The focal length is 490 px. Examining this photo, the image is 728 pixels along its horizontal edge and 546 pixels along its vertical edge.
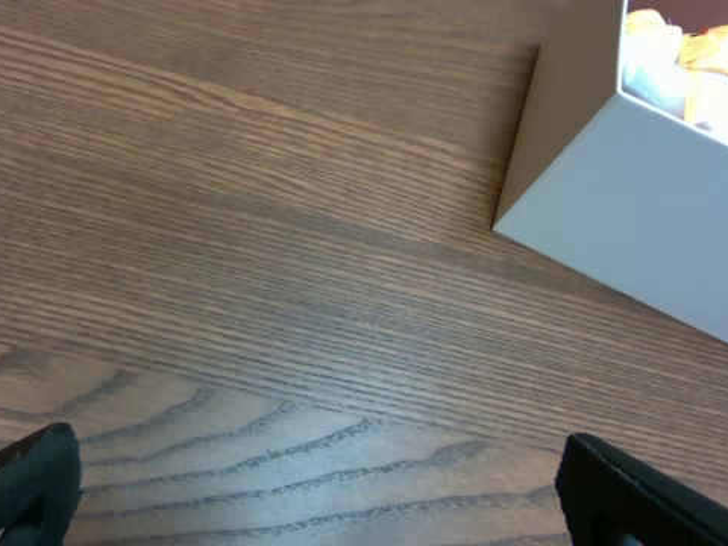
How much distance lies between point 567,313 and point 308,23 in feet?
0.749

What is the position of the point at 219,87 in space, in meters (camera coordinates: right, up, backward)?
(-0.078, 0.099, -0.258)

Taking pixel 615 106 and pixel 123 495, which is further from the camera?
pixel 615 106

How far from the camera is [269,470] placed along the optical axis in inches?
6.81

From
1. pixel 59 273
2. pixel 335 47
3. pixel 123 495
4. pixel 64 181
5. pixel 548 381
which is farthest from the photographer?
pixel 335 47

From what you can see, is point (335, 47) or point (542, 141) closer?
point (542, 141)

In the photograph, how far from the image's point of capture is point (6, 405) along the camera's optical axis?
0.156 metres

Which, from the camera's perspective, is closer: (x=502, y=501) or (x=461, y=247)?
(x=502, y=501)

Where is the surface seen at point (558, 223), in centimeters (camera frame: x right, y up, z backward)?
(9.2, 2.4, -24.3)

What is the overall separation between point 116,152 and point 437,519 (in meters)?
0.207

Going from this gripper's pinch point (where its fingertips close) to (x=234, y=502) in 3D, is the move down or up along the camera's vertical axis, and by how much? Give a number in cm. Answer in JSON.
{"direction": "down", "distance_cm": 4.5}

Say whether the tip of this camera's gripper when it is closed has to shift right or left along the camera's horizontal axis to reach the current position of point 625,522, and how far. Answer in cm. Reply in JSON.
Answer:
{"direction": "right", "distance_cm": 4.9}

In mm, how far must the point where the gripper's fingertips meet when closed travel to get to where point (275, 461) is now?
90

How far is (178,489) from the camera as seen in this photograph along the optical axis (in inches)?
6.34

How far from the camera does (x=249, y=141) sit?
9.63 inches

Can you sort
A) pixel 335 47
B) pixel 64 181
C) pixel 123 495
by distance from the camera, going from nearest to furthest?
pixel 123 495 → pixel 64 181 → pixel 335 47

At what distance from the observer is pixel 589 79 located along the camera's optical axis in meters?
0.223

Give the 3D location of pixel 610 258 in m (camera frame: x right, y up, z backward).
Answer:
(0.121, 0.007, -0.252)

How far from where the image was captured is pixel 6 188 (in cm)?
19.4

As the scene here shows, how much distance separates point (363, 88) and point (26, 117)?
6.95 inches

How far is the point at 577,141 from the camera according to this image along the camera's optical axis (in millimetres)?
207

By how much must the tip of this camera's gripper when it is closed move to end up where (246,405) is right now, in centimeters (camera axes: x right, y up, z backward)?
(-3.5, -1.6, -8.7)

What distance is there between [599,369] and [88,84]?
0.930ft

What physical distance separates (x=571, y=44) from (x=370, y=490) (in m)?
0.258

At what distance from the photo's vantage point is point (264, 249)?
0.217m

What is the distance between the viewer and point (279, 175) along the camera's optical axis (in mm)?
240

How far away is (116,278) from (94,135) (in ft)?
0.254
